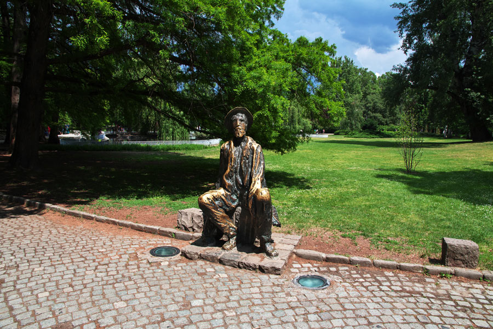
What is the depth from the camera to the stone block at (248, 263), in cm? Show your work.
Edge pixels: (238, 262), (259, 262)
True size across the view: about 35.2 cm
Apparent size = 259 - 238 = 21 px
Focal length: about 310 px
Distance from the camera = focal length * true size / apparent size = 310 * 35.2 / 21 = 519.6 cm
